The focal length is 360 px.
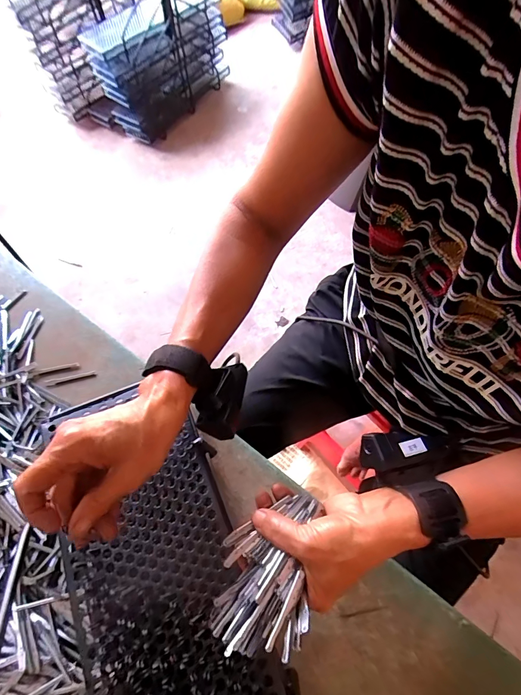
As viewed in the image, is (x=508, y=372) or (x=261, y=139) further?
(x=261, y=139)

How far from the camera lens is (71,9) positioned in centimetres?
131.6

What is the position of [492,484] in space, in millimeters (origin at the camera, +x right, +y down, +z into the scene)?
(183, 109, 280)

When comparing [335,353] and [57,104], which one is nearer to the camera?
[335,353]

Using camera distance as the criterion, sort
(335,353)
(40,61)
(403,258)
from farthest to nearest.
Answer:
(40,61) → (335,353) → (403,258)

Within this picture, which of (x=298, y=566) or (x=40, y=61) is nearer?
(x=298, y=566)

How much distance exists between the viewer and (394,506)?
0.888 ft

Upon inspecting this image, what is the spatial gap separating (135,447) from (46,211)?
1453mm

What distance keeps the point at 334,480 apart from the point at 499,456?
666mm

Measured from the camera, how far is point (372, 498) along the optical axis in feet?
0.93

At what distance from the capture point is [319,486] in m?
0.92

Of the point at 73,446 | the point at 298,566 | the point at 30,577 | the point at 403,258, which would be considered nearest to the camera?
the point at 73,446

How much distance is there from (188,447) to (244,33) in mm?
2183

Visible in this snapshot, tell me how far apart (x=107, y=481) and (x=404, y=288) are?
29.0cm

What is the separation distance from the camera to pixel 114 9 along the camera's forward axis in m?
1.48

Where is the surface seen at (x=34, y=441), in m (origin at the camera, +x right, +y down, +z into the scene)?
(-0.265, 0.112, 0.419)

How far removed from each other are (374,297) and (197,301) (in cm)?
16.6

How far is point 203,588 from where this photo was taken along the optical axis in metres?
0.30

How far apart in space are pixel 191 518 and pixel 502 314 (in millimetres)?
304

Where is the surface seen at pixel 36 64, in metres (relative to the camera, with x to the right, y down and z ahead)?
(-0.813, -1.019, 1.382)

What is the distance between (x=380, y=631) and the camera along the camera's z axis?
0.34 meters

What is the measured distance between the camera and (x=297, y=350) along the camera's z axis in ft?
1.69

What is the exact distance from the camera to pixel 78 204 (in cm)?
145.0
